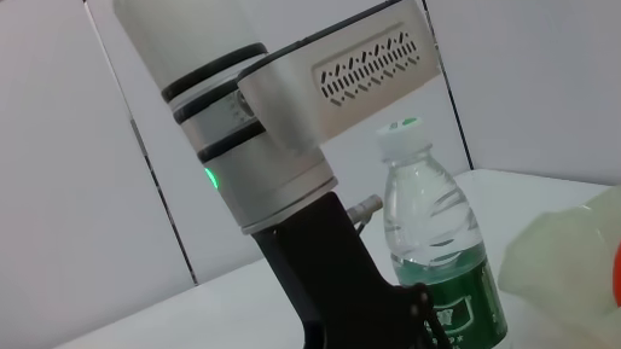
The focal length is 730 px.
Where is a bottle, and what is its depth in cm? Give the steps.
Position in the image: (440, 269)
Opposite edges: (395, 271), (484, 244)
Size in the image = sqrt((484 - 395)^2 + (271 - 244)^2) = 93 px
Actual size ≈ 5.8 cm
Distance from the camera = focal length * actual size / size in the image = 730 * 5.8 / 93 = 45.5 cm
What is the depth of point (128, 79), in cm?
84.0
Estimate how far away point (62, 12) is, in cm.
80.7
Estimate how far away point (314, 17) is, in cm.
91.8
